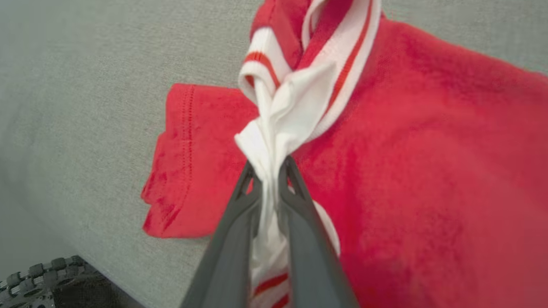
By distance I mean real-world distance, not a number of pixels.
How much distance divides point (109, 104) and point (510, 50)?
0.33 metres

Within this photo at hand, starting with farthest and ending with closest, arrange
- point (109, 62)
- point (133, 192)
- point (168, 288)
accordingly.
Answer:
point (109, 62), point (133, 192), point (168, 288)

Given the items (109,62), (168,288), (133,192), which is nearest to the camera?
(168,288)

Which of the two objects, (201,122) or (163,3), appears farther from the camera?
(163,3)

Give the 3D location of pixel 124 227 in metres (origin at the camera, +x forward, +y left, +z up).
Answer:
(0.202, 0.123, -0.061)

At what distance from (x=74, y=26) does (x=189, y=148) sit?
0.25 metres

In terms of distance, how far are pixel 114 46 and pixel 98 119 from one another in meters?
0.09

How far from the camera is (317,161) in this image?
173 millimetres

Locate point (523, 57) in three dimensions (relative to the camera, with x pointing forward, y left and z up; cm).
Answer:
(16.6, -16.5, 6.4)

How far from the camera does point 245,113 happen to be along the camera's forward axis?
188 millimetres

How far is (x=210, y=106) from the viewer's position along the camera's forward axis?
187mm

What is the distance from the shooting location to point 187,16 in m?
0.24

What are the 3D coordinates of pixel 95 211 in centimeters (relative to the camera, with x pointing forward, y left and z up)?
(21.9, 16.2, -5.2)

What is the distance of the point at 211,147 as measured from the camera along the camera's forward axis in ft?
0.60

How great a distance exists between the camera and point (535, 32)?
0.558 ft

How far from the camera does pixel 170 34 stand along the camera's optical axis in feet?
0.80

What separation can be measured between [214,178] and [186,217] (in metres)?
0.03

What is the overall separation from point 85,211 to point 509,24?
0.37 meters

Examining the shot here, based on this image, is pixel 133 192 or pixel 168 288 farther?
pixel 133 192

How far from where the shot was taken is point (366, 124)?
0.554 feet

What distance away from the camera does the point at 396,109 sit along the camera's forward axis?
0.17 m

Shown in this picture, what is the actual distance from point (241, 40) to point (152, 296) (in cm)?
21.3

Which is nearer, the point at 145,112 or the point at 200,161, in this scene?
the point at 200,161
